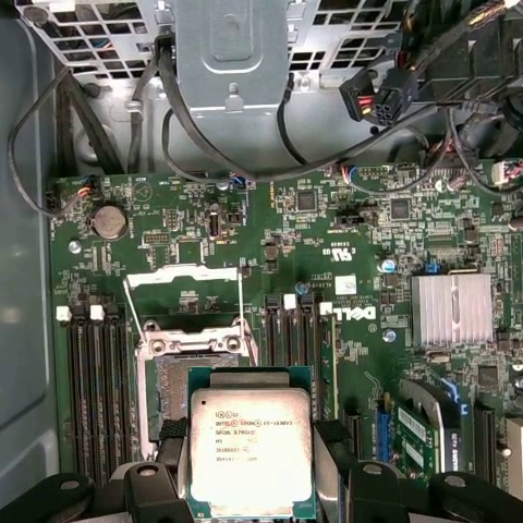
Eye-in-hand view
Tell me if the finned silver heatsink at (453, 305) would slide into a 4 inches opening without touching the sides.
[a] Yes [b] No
[a]
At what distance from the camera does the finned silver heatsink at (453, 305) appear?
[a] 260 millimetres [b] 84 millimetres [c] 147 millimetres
[a]
